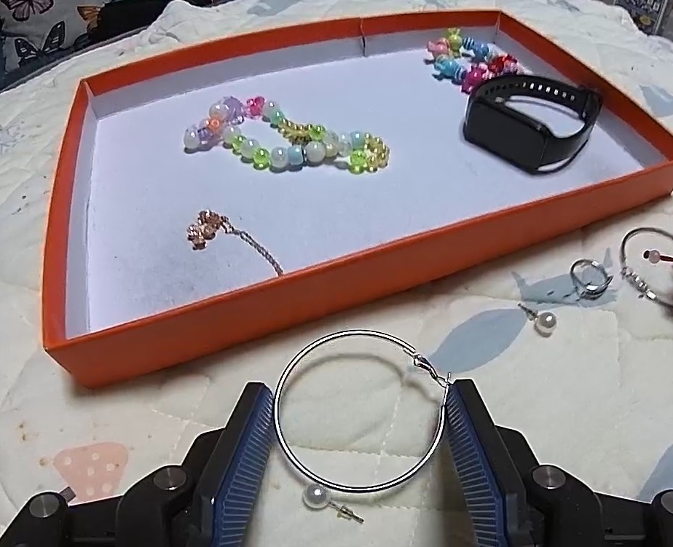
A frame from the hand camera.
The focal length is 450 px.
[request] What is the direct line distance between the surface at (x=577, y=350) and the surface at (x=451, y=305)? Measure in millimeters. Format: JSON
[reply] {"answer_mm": 50}
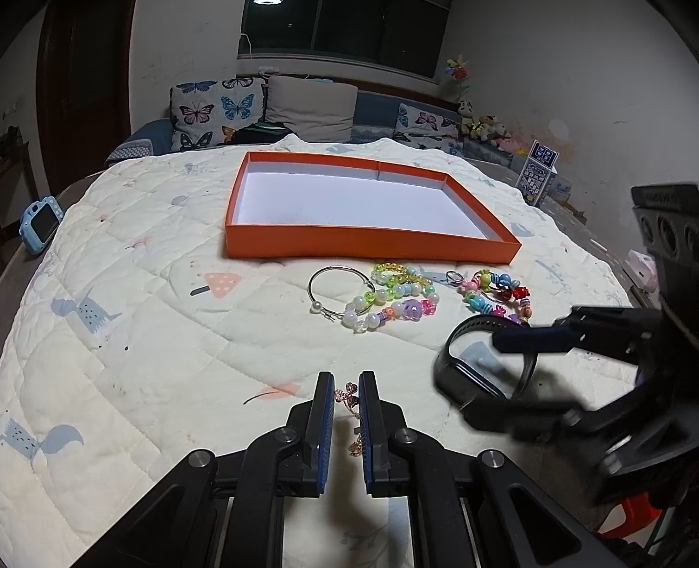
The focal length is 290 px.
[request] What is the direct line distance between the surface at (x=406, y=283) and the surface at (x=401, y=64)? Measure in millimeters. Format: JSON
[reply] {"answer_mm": 3105}
